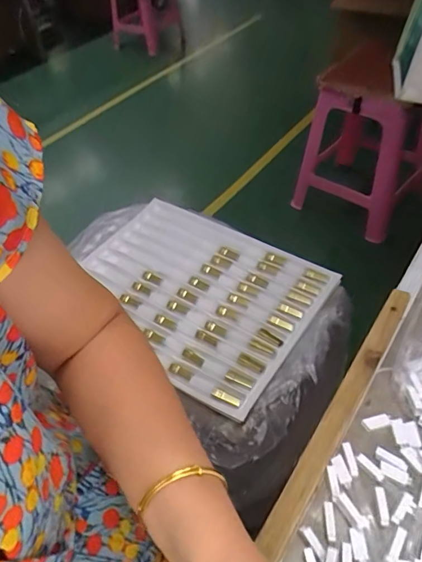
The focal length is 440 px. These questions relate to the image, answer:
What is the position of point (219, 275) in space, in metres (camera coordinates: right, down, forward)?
(0.014, -0.009, 0.767)

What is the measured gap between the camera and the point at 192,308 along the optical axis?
71.8 centimetres

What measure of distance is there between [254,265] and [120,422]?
534 mm

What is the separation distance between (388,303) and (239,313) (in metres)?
0.294

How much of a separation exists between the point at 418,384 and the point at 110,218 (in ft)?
2.273

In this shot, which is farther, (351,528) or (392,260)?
(392,260)

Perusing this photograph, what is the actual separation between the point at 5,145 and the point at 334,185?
1.479m

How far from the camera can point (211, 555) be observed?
23.4cm

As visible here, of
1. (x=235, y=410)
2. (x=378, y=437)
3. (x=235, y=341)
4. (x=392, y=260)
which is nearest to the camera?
(x=378, y=437)

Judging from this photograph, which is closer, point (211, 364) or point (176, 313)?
point (211, 364)

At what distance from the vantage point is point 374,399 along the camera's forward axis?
1.316 feet

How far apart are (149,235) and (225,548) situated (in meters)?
0.689

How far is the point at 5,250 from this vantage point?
0.240 m

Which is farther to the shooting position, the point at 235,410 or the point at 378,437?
the point at 235,410

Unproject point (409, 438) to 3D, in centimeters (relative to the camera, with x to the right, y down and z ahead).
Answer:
(16.6, 13.2, 36.8)

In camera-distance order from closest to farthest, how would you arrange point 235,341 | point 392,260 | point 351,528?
point 351,528, point 235,341, point 392,260

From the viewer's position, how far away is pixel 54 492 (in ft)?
0.859

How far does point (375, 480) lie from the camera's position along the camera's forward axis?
34.6cm

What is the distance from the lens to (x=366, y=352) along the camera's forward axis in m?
0.402

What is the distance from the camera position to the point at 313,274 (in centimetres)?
76.0

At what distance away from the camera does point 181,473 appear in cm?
27.4

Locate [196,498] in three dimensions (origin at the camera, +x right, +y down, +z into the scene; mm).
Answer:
(-8, 127, 257)

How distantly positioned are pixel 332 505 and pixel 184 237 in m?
0.601
